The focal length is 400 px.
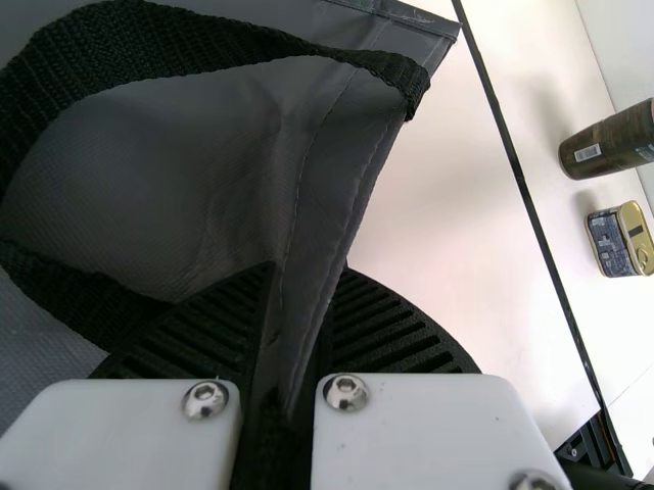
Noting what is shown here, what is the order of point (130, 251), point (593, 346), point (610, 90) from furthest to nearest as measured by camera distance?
1. point (610, 90)
2. point (593, 346)
3. point (130, 251)

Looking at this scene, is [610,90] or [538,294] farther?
[610,90]

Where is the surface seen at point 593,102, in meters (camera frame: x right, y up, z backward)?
(0.424, 0.217, -0.628)

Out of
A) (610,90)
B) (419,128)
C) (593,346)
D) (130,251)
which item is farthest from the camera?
(610,90)

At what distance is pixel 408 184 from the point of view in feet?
1.340

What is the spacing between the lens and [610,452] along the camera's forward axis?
49.3 cm

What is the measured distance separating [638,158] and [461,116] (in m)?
0.226

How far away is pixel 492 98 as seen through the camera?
0.505 m

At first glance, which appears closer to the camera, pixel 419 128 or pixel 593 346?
pixel 419 128

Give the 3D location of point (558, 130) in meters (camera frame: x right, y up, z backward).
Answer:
(0.332, 0.156, -0.566)

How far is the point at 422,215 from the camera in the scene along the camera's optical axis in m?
0.410

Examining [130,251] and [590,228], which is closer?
[130,251]

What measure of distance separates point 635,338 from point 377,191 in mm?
469

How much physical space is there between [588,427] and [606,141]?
0.358 m

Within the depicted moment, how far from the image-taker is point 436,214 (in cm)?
41.9

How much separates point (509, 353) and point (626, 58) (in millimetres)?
533

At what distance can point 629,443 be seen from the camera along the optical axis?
51.4 cm

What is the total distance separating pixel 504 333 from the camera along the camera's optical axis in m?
0.436

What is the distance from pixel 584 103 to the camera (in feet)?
2.013

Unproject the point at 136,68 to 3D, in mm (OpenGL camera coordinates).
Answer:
(-84, 75, -174)

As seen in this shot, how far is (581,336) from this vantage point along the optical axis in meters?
0.505

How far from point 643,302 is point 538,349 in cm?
26.9
